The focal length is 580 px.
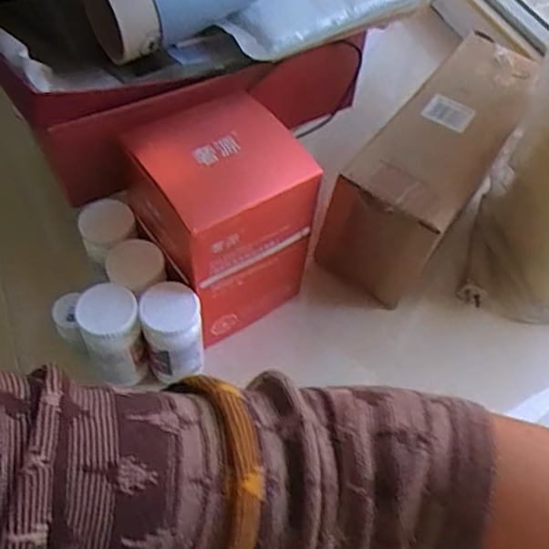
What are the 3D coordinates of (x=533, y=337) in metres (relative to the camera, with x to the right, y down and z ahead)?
(0.284, 0.069, 0.640)

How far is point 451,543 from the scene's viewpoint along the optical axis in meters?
0.226

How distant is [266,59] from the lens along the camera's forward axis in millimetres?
508

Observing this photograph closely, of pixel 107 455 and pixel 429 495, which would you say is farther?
pixel 429 495

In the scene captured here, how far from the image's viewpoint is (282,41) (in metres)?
0.514

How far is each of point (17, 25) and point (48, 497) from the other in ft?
1.376

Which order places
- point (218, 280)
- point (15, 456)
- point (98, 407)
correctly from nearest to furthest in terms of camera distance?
point (15, 456), point (98, 407), point (218, 280)

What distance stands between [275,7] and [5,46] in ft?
0.805

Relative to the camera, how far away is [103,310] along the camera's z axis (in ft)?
1.552

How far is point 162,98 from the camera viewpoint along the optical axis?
486 mm

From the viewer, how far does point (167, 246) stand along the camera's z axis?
1.596ft

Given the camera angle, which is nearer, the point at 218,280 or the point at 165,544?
the point at 165,544

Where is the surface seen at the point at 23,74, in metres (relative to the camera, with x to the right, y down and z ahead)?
(-0.186, -0.148, 0.433)

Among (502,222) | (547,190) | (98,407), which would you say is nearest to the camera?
(98,407)

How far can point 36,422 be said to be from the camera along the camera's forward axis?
196 millimetres

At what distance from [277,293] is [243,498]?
0.383m

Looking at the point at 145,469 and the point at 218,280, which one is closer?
the point at 145,469

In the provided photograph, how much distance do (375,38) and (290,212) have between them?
47.8 cm

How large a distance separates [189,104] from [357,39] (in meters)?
0.186

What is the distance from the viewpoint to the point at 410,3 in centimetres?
58.5

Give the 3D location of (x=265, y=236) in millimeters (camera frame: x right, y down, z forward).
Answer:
(-7, -31, 486)

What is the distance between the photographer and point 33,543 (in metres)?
0.183

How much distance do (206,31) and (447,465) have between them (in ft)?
1.394
